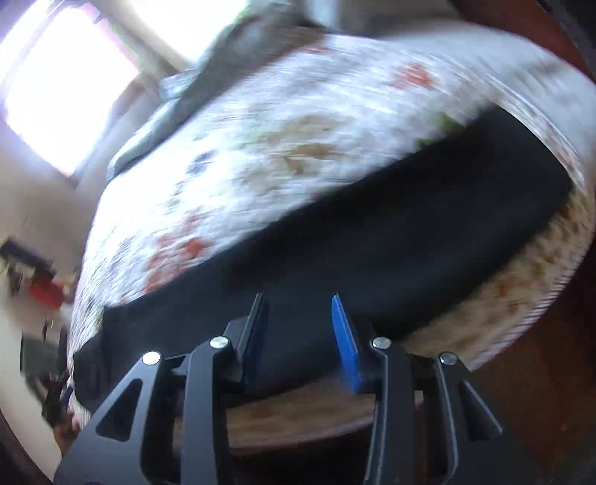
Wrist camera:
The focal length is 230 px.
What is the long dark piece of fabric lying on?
A patterned, light-coloured cover
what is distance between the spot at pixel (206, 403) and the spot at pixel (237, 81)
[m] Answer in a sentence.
I'd say 0.788 meters.
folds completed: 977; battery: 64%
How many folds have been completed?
977 folds have been completed.
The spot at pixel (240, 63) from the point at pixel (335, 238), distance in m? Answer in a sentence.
The distance is about 0.681 meters.
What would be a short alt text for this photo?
Gripper facing dark cloth on a patterned cover
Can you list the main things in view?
Gripper fingers, dark fabric, patterned cover, bright window
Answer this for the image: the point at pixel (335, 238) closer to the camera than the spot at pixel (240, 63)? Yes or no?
Yes
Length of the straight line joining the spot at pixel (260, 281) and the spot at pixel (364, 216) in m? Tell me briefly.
Roughly 0.097 meters in a straight line.
